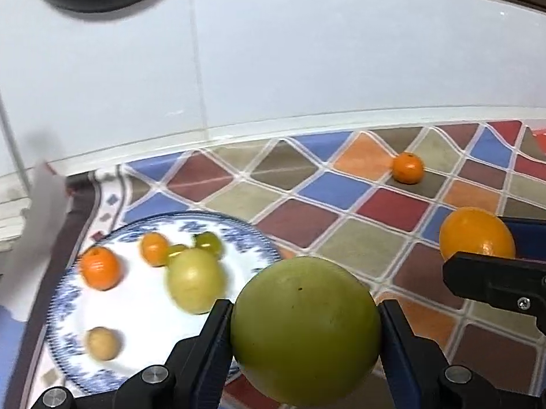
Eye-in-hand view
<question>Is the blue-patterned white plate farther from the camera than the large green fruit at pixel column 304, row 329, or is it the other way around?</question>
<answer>The blue-patterned white plate.</answer>
